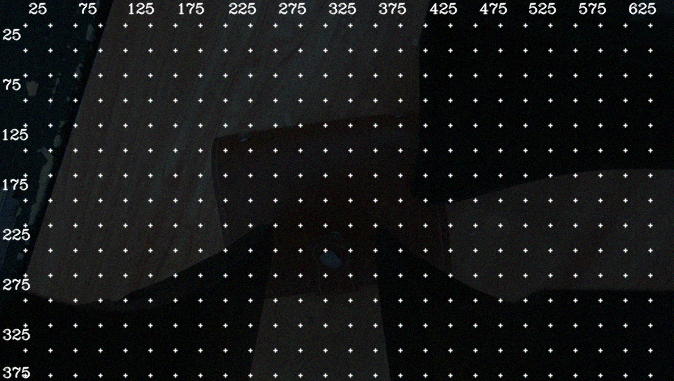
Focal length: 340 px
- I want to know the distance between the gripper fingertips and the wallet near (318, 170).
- 2.8cm
